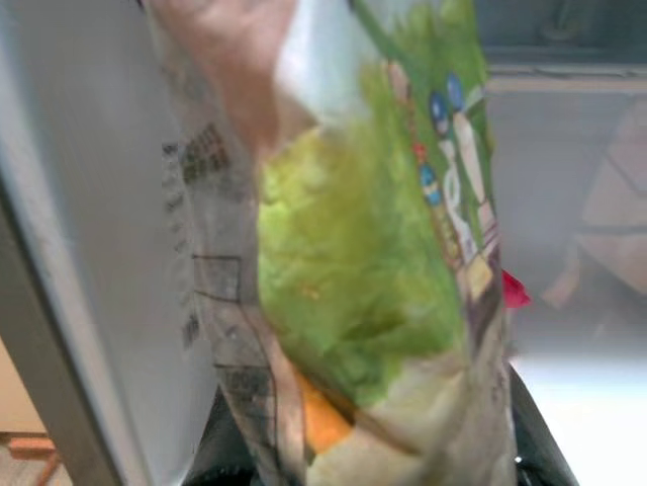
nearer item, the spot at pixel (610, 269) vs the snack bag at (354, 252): the snack bag at (354, 252)
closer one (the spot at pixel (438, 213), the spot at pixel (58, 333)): the spot at pixel (438, 213)
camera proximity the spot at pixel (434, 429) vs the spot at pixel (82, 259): the spot at pixel (434, 429)
